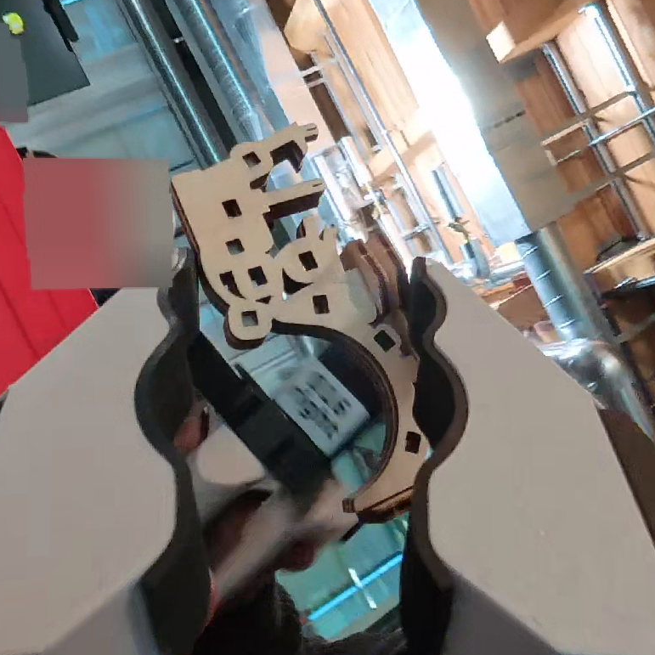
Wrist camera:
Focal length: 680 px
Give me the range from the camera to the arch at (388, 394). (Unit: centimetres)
15.1 centimeters
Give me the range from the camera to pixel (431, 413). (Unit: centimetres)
10.8 centimeters
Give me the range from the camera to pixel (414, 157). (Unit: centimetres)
481.4 centimeters
